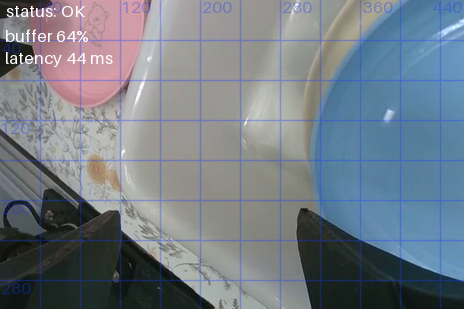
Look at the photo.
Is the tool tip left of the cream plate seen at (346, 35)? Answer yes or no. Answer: Yes.
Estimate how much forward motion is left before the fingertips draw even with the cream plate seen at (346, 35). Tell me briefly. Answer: 106 millimetres from the fingertips.
